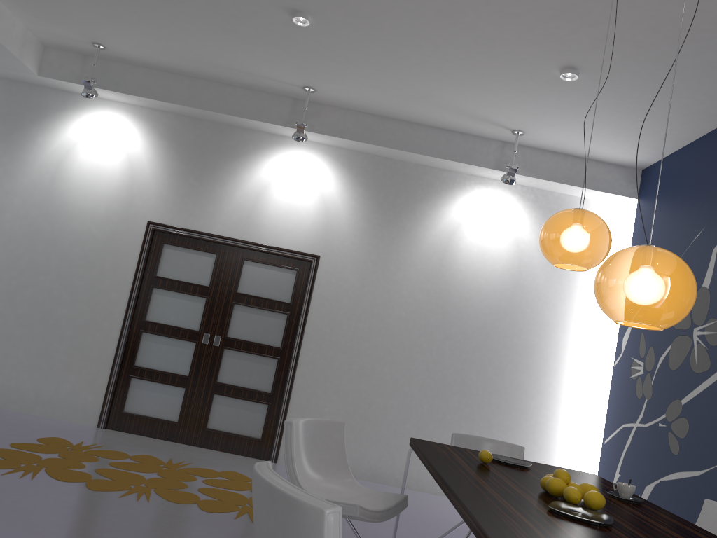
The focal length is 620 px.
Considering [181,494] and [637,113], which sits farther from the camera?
[637,113]

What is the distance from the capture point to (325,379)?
20.0 feet

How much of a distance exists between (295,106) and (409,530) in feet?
13.0

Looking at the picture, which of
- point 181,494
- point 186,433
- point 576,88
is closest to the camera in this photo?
point 181,494

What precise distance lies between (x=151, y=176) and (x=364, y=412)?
318cm

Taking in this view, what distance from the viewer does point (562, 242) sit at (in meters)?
3.09

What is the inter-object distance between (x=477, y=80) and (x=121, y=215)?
3682mm

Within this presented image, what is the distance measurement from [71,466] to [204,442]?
1660mm

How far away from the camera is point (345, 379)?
20.0 feet

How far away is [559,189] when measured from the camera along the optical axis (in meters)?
6.30

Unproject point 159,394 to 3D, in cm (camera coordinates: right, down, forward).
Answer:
(-194, 123, 606)

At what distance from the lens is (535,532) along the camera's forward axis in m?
1.96

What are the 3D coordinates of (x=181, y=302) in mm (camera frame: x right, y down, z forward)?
(-1765, 338, 6174)

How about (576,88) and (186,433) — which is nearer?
(576,88)

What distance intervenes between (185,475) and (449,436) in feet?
8.38

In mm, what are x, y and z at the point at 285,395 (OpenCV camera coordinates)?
(-714, 1234, 6062)

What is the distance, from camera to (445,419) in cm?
609

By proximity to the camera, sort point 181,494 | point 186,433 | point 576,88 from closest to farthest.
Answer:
1. point 181,494
2. point 576,88
3. point 186,433

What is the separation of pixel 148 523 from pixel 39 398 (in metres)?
3.00

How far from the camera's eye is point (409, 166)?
6384 mm

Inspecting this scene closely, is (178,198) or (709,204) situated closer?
(709,204)

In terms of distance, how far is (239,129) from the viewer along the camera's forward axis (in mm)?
6365

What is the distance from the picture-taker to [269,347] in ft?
20.1
